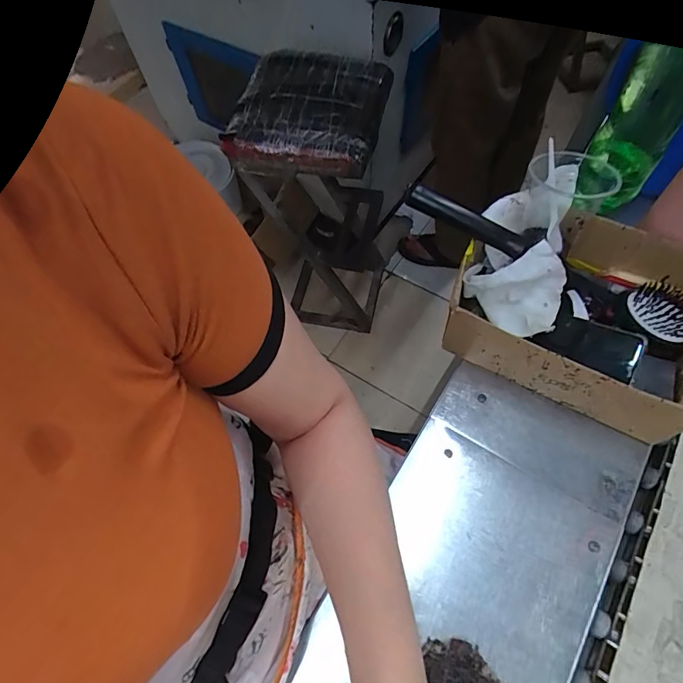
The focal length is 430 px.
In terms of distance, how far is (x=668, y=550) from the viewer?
467 mm

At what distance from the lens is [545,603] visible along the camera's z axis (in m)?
0.428

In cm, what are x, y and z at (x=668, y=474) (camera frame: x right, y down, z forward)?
(37.9, 15.4, 50.0)

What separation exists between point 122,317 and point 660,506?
0.581 metres

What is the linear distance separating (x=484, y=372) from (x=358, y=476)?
0.315 m

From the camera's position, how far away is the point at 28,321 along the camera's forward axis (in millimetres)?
145

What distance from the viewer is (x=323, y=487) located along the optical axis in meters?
0.292

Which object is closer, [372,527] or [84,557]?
[84,557]

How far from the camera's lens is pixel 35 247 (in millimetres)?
145

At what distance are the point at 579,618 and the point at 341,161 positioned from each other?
0.766 m

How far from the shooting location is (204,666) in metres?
0.301

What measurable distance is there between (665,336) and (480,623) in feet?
1.195

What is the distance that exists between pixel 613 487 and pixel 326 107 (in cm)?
79.7

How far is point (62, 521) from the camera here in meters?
0.161

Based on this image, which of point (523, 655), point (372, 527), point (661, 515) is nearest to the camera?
point (372, 527)

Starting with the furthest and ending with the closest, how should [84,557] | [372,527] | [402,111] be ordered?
1. [402,111]
2. [372,527]
3. [84,557]

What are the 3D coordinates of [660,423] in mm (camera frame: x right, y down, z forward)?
(329, 84, 445)

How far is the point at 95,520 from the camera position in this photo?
6.67 inches

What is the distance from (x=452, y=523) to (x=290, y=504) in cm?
19.1

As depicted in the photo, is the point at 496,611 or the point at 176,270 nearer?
the point at 176,270

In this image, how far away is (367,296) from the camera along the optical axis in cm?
141.3

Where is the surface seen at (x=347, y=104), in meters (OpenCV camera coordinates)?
(0.011, -0.465, 0.849)
